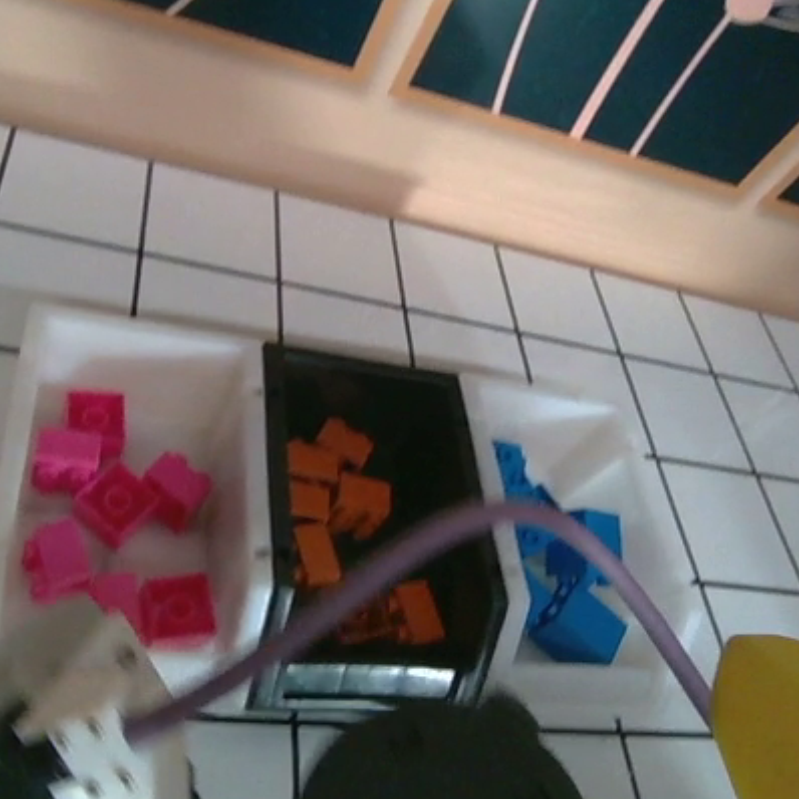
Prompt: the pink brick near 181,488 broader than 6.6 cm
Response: no

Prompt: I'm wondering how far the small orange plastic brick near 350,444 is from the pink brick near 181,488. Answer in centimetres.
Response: 10.7 cm

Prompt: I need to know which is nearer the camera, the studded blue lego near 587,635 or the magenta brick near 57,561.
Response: the magenta brick

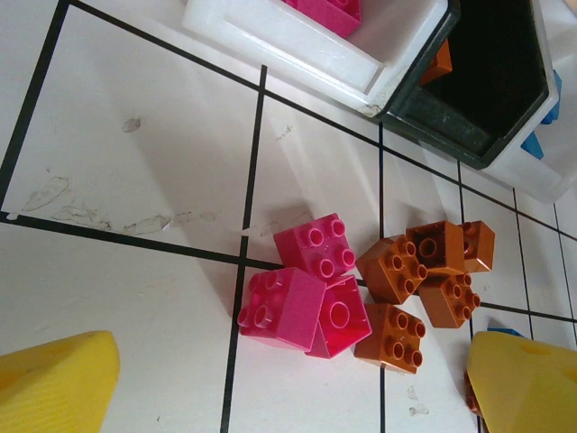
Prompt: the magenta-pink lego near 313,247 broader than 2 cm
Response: yes

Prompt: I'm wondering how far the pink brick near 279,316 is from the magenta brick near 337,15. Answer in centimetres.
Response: 18.8 cm

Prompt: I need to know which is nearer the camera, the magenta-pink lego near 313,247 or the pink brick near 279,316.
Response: the pink brick

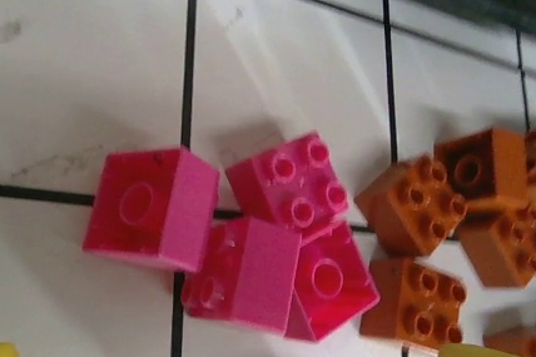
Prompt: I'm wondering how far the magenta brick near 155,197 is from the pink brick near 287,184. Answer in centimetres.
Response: 5.1 cm

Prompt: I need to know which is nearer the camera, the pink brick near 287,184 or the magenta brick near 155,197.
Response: the magenta brick

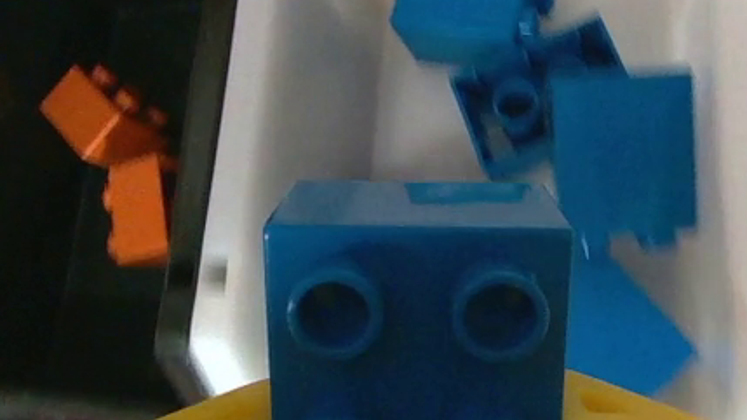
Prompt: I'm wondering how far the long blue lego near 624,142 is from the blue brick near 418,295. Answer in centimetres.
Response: 10.7 cm

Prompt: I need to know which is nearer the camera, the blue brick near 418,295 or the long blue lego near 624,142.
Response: the blue brick

